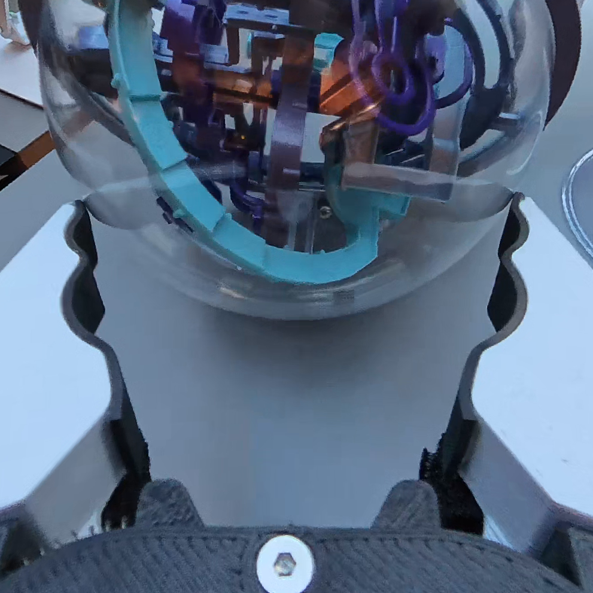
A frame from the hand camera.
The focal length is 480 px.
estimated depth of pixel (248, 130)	11.0 centimetres
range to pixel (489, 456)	7.0 centimetres
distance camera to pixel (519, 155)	12.1 centimetres
